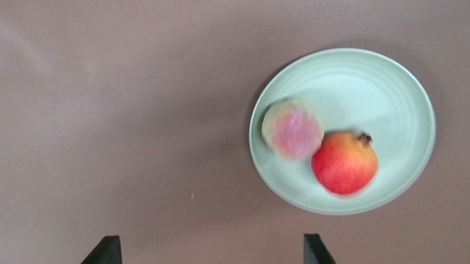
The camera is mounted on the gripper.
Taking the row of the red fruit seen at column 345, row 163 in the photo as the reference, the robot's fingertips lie below it.
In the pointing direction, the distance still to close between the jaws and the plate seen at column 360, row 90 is 24.3 centimetres.
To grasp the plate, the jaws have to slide right.
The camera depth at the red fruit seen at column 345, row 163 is 37.1 centimetres.
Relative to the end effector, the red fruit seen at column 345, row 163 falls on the right.
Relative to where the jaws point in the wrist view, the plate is 7.9 centimetres up.
